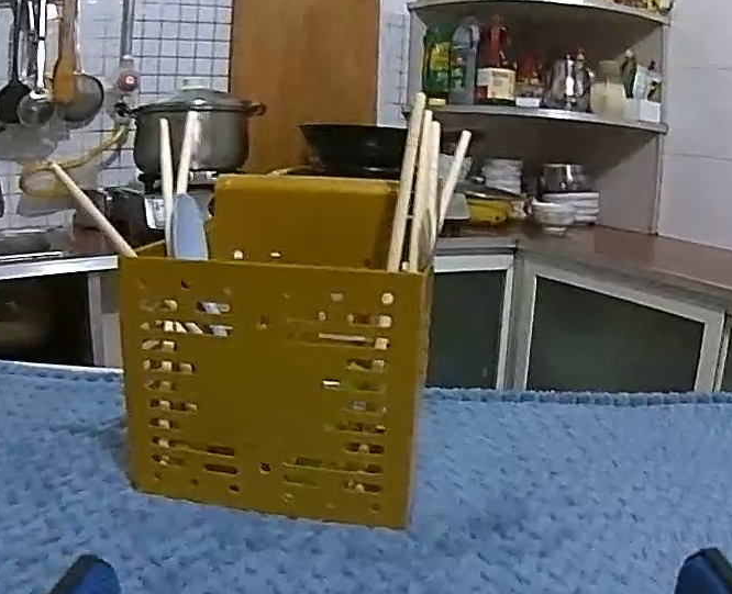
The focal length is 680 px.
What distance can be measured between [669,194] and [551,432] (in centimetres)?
153.3

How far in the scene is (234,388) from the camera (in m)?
0.319

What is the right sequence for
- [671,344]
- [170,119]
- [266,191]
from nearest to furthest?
[266,191] < [671,344] < [170,119]

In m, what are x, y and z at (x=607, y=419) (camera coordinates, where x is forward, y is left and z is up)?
(0.467, -0.176, -0.088)

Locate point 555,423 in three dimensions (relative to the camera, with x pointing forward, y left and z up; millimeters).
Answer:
(459, -134, -88)

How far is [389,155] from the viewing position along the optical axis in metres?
1.488

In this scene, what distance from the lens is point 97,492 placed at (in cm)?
33.3

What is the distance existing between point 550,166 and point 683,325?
0.913 m

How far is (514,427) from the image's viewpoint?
44.7 cm

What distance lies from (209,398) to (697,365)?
1.001 metres

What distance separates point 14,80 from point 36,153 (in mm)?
198

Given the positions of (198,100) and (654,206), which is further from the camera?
(654,206)

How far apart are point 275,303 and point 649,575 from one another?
0.709ft

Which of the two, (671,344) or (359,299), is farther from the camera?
(671,344)

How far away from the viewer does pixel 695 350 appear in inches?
42.50

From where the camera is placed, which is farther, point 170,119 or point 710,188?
point 710,188

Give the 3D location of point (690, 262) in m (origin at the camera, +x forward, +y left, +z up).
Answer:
(1.254, -0.651, 0.079)

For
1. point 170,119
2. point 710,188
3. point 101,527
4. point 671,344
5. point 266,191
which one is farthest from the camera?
point 710,188

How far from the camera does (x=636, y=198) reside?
72.40 inches

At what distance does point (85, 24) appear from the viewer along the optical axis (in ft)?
4.742

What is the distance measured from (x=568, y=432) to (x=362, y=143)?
112.5 cm

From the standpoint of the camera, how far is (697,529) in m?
0.314

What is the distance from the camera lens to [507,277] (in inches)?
58.45
